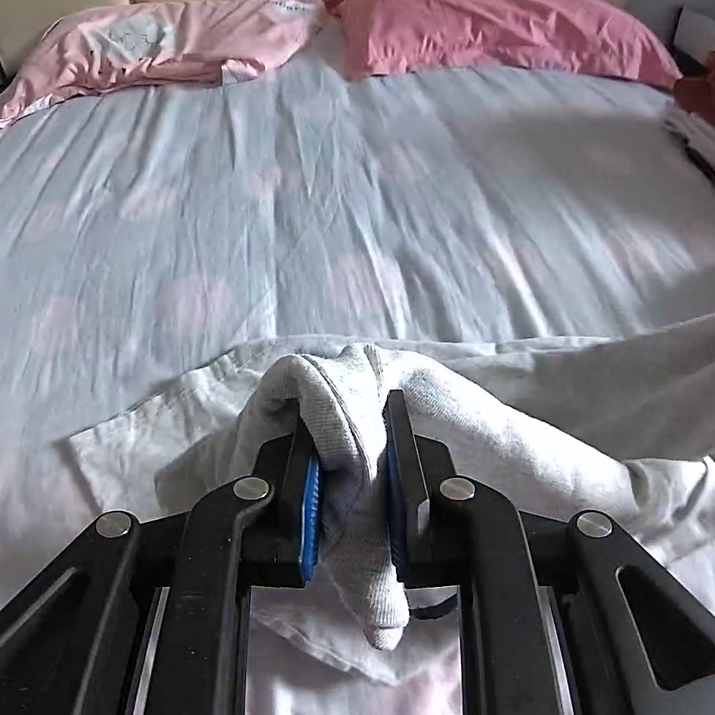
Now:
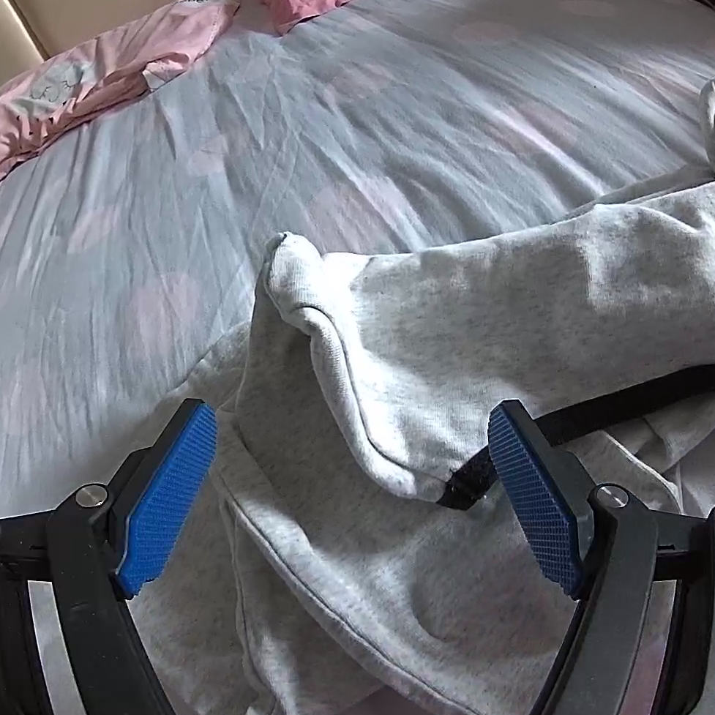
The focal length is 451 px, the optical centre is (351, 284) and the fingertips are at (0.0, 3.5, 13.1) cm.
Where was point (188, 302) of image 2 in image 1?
[222, 305]
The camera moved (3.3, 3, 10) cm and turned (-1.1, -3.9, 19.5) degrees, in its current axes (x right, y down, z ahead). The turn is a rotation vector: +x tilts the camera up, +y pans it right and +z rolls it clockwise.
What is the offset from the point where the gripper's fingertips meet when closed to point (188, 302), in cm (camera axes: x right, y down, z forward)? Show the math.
In image 1: (222, 305)
Lens distortion: small
Corrected for the turn = (222, 305) rotated by (1.1, 3.9, -19.5) degrees = (267, 332)
Parallax in x = 267 − 188 = 79 px
Pixels from centre = 267 − 351 = -84 px
Depth = (focal length × move right − pixels from centre × move ahead) / parallax = (451 × 3.3 − (-84) × 10) / 79 = (1488.3 − (-840)) / 79 = 2328.3 / 79 = 29.5 cm
Right of the camera ≈ -11.2 cm
Down from the camera ≈ 1.2 cm
Offset = (right, down, depth) − fingertips = (-11.2, 1.2, 29.5) − (0.0, 3.5, 13.1) = (-11.2, -2.3, 16.4) cm
Between the fingers? no
